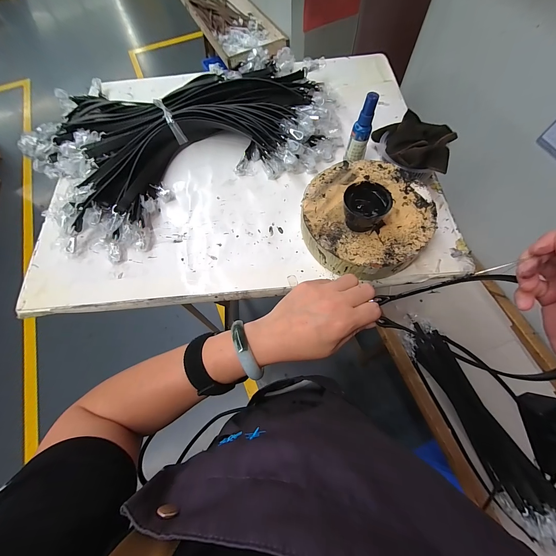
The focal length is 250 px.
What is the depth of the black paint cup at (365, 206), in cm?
36.5
